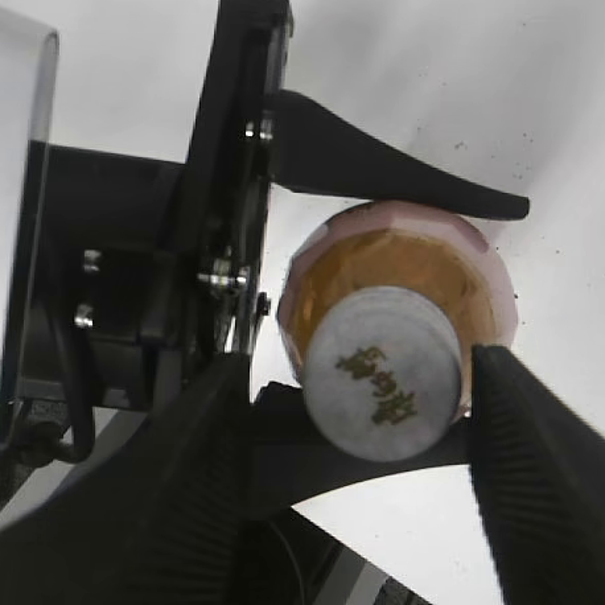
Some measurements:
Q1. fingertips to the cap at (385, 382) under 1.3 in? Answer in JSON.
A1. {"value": true}

